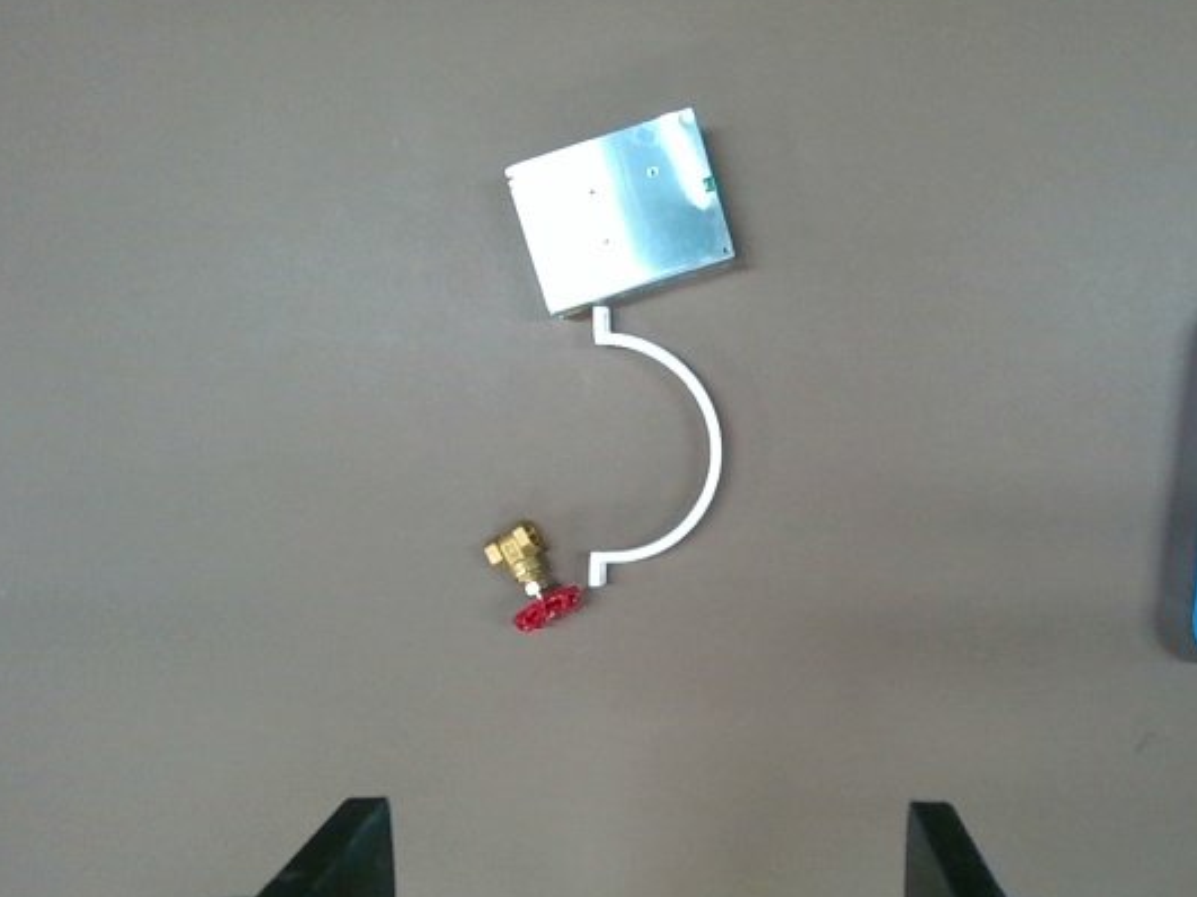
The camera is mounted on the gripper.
Q1. How far does the brass fitting seen at (519, 548) sit from the silver metal plate seen at (618, 210)?
a) 13.6 inches b) 9.6 inches c) 27.3 inches d) 19.2 inches
A1. b

Q2. Grasp planning: width of the silver metal plate seen at (618, 210)?
a) 2.4 inches b) 3.5 inches c) 7.3 inches d) 5.0 inches
A2. d

Q3. What's the distance from my viewpoint to the brass fitting?
a) 41.9 inches b) 24.8 inches
A3. b

